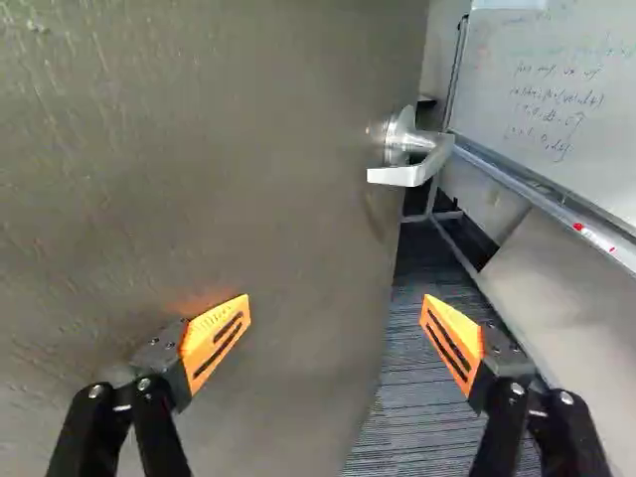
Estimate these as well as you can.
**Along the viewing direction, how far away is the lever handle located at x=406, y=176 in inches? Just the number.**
10.7

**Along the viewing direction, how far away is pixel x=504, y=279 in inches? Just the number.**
48.6

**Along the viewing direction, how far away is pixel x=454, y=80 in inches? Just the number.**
51.3

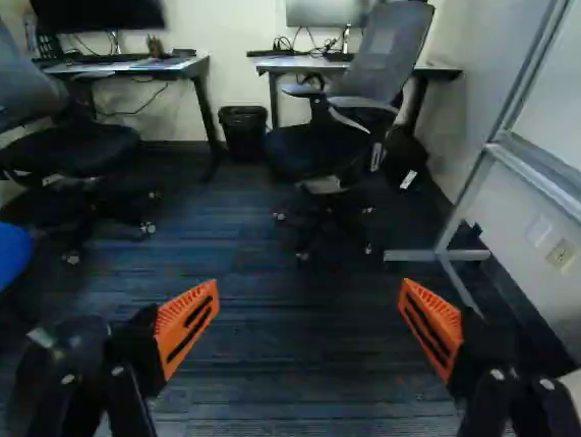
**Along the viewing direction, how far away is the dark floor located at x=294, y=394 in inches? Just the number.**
32.4

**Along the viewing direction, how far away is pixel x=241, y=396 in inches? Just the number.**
32.5

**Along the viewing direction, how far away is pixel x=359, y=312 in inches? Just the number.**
41.6

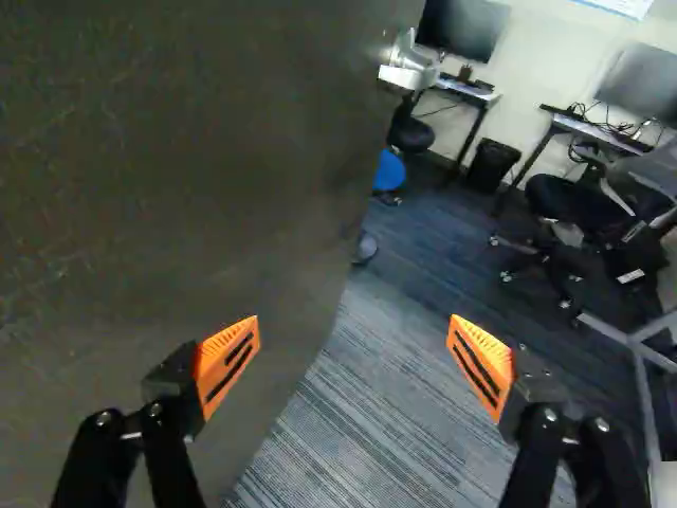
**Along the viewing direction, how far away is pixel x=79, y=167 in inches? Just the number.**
4.5

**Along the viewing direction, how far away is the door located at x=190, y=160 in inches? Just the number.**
6.4

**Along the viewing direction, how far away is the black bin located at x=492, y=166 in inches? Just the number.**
90.9

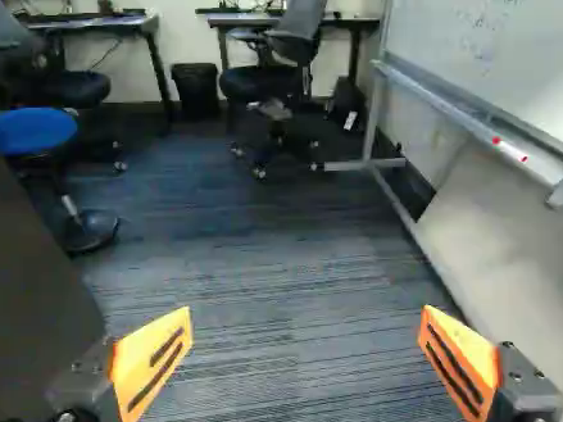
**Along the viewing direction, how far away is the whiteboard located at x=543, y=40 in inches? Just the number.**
29.3

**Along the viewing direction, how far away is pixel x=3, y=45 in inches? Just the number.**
59.0

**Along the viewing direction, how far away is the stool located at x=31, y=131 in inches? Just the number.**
47.4

